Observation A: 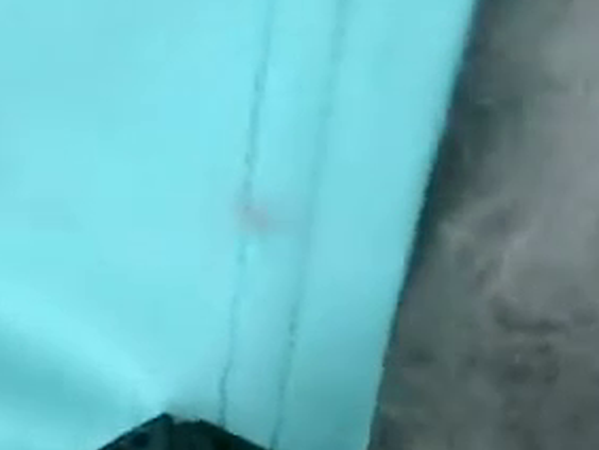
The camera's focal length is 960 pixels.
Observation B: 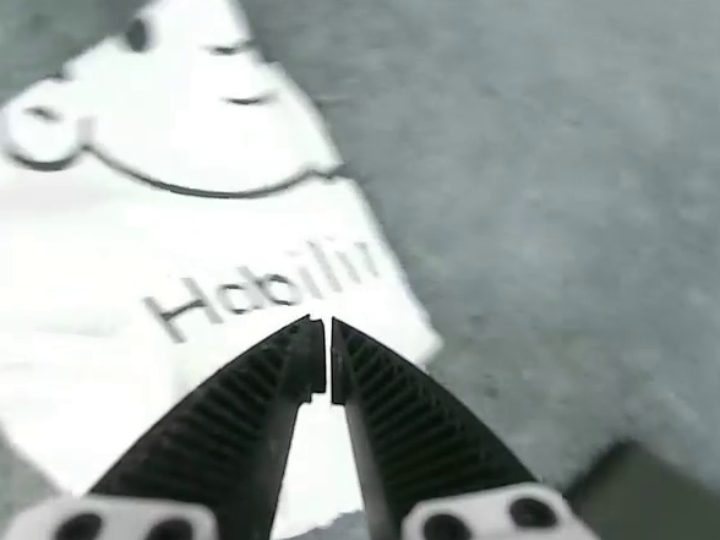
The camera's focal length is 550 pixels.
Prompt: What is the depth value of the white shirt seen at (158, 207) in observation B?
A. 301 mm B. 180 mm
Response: B

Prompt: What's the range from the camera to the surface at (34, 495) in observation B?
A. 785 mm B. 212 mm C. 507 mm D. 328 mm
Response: B

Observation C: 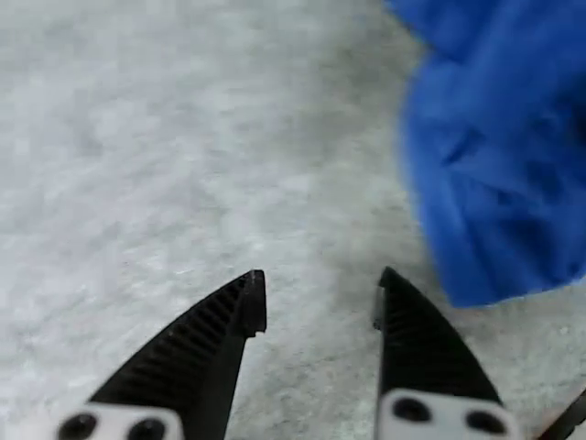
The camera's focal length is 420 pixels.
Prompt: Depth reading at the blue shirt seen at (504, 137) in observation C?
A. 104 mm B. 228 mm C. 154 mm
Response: C

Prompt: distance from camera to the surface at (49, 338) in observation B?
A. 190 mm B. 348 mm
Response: A

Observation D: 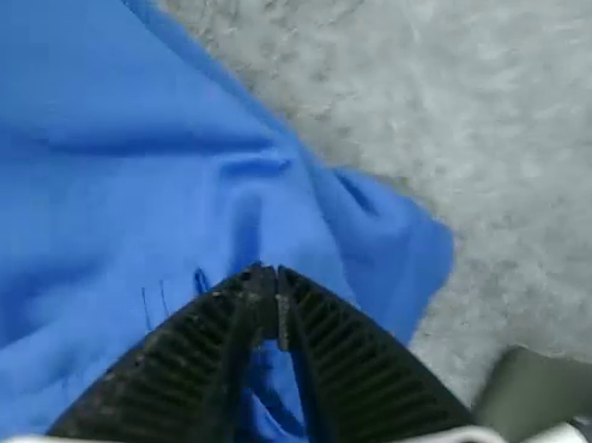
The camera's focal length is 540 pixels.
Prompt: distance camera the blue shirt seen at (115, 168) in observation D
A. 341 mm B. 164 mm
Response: B

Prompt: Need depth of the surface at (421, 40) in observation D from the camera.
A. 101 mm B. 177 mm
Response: B

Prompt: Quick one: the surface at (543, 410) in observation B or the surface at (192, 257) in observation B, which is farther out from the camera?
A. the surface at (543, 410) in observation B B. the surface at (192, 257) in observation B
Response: A

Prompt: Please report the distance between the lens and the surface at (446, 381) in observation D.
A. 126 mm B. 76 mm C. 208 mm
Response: C

